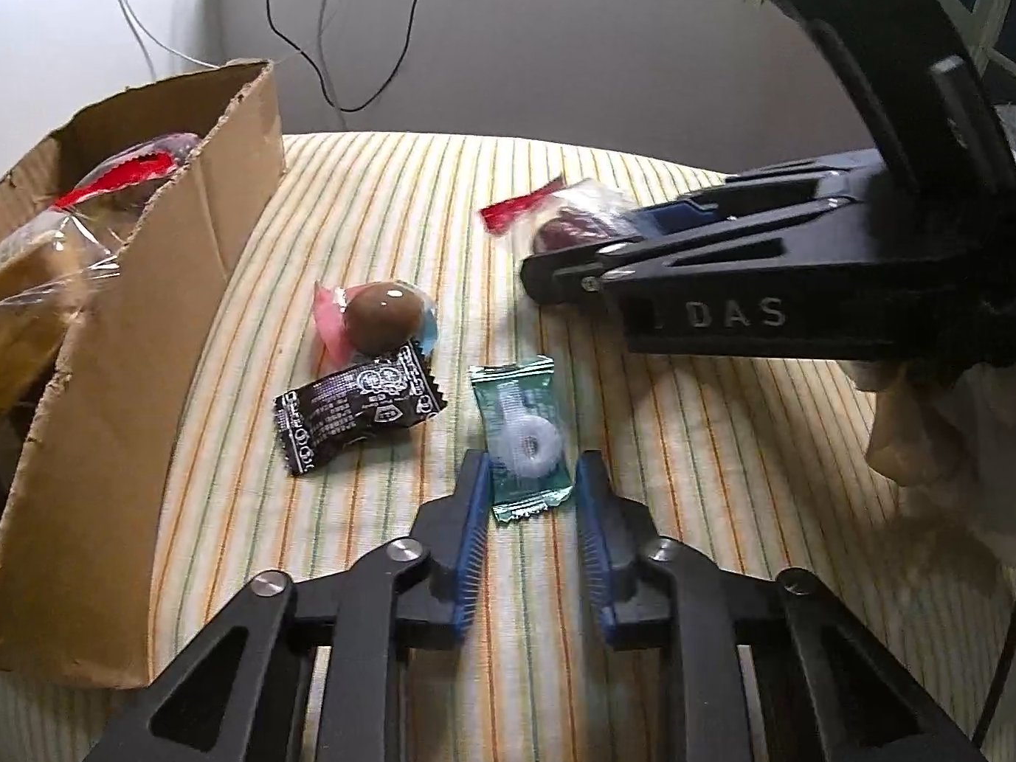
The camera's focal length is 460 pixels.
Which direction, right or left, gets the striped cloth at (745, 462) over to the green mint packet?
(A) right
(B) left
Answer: B
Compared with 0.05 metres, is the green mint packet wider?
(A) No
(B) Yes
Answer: A
